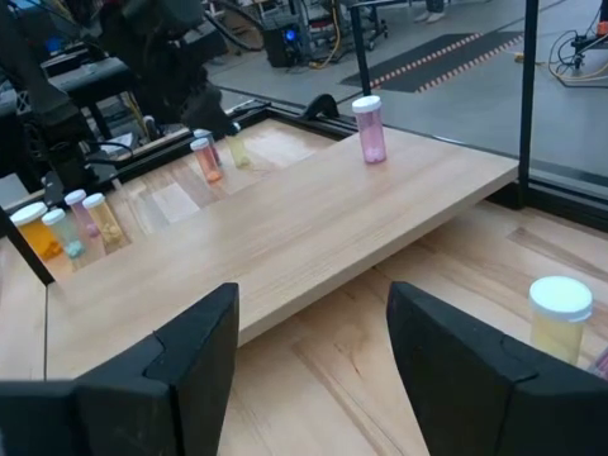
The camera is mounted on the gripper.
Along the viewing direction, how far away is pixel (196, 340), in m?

0.072 m

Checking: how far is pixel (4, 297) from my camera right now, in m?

0.477 m

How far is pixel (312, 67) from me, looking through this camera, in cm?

474.0 cm

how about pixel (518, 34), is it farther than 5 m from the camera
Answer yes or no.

No

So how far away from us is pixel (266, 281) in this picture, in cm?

30.5 cm

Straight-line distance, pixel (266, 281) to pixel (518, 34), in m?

4.398 m

